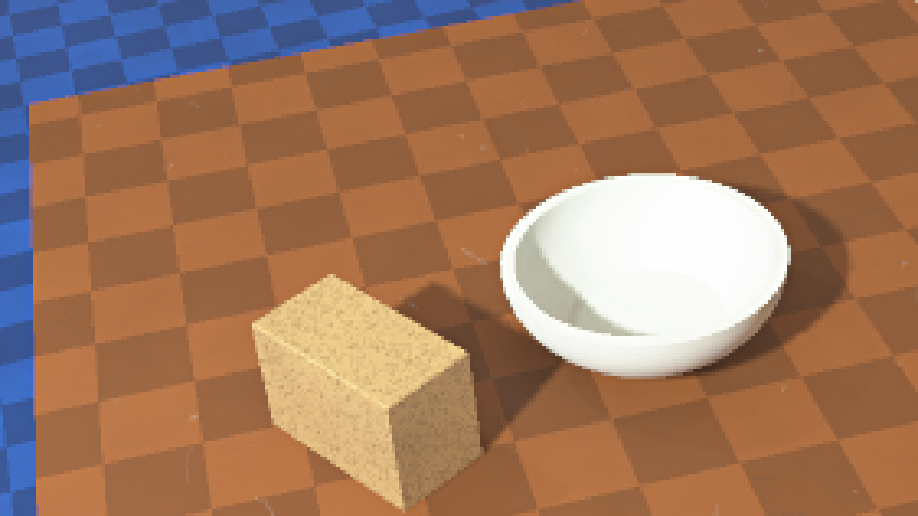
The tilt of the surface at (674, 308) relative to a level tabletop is 0 deg.
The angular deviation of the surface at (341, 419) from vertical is 0 deg.
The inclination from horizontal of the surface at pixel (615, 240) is 50 deg.
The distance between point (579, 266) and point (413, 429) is 13 centimeters.
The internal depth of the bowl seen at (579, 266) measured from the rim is 3 centimeters.
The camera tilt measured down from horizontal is 36 deg.
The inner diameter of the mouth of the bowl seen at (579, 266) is 10 centimeters.
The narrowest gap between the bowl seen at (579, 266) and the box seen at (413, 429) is 4 centimeters.
